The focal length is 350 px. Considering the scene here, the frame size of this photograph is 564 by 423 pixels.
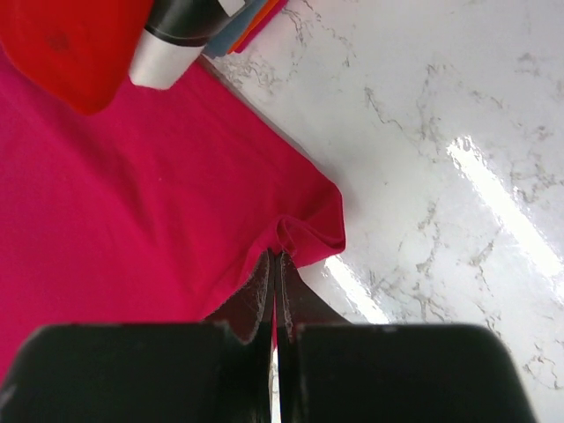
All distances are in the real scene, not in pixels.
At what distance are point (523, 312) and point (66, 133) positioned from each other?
1.041ft

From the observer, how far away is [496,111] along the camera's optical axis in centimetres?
16.3

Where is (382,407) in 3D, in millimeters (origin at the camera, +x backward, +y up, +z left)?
(-29, -17, -9)

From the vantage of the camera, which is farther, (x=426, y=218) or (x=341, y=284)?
(x=341, y=284)

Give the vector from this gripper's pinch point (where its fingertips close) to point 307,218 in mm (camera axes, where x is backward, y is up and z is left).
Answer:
(-47, 17, -18)

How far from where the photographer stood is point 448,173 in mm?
177

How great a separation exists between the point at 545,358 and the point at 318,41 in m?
0.209

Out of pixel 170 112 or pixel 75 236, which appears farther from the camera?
pixel 75 236

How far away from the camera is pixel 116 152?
0.797 feet

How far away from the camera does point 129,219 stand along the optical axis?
0.833ft

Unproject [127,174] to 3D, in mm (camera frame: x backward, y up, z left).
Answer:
(-244, 27, 109)

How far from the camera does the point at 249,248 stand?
223 millimetres

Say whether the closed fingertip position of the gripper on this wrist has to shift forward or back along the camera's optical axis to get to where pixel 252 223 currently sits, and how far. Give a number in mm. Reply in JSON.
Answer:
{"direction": "forward", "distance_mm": 73}

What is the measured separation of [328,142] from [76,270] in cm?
24.6

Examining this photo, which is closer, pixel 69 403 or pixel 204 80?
pixel 69 403

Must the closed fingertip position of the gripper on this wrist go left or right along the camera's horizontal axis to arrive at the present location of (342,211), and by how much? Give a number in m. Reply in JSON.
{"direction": "right", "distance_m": 0.037}

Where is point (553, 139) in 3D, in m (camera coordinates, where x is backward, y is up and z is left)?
(-0.158, 0.034, -0.127)

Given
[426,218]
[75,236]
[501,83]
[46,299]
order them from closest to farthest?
1. [501,83]
2. [426,218]
3. [75,236]
4. [46,299]

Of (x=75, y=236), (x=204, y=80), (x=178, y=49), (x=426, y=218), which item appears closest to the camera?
(x=178, y=49)

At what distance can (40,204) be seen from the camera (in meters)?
0.291

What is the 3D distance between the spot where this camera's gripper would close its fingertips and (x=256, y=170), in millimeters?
78

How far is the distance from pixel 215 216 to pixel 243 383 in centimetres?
18.6

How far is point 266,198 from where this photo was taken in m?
0.213

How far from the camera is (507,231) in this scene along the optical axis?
0.174 m

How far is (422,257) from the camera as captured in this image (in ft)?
0.631

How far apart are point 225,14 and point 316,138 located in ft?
0.288
